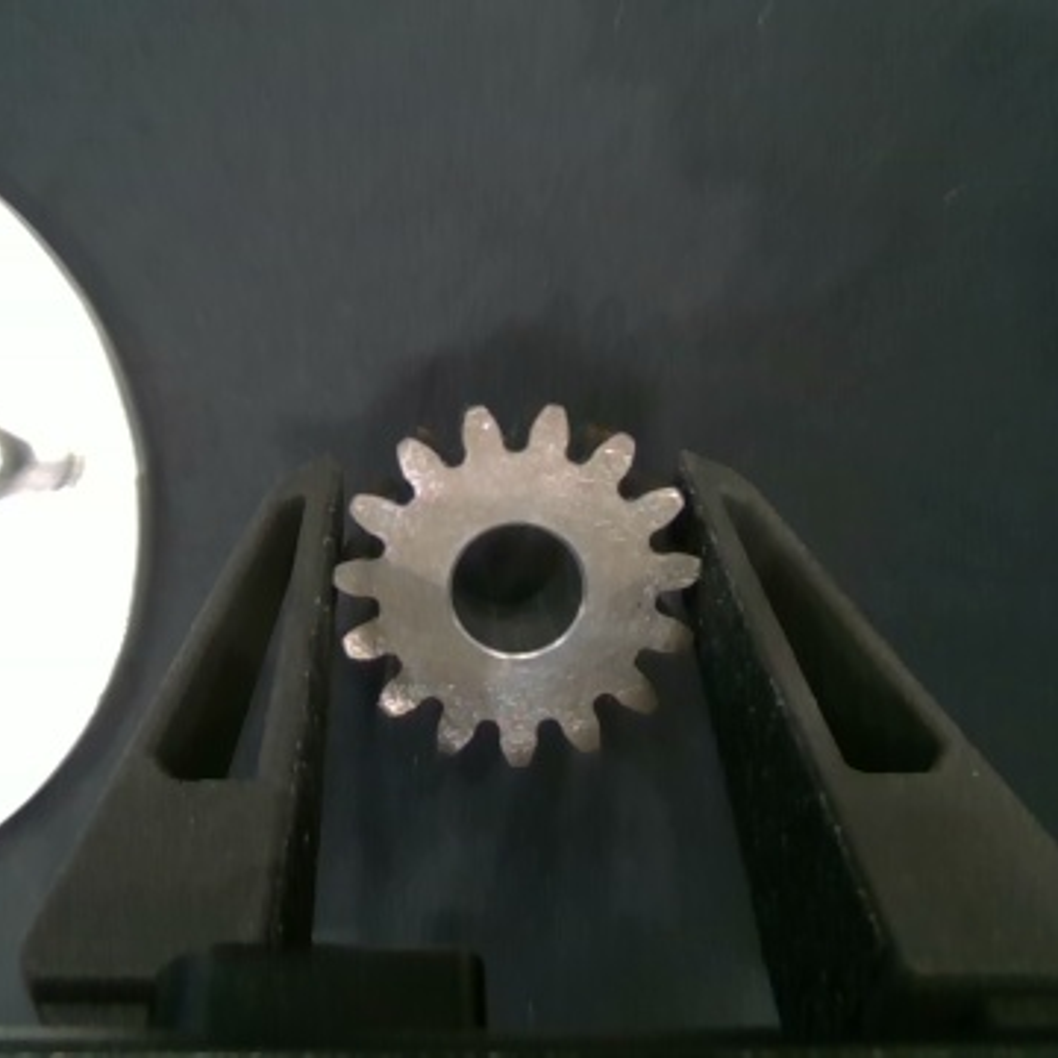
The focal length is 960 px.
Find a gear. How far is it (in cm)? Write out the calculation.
Pixel: (515, 686)
Edge pixels: (488, 720), (554, 407)
Size in the image = sqrt((554 - 488)**2 + (720 - 407)**2) = 320 px
Actual size ~ 3.6 cm
Depth = focal length * actual size / size in the image = 960 * 3.6 / 320 = 10.8 cm
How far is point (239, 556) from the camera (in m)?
0.098
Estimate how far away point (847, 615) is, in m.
0.091
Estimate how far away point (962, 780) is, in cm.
7.4
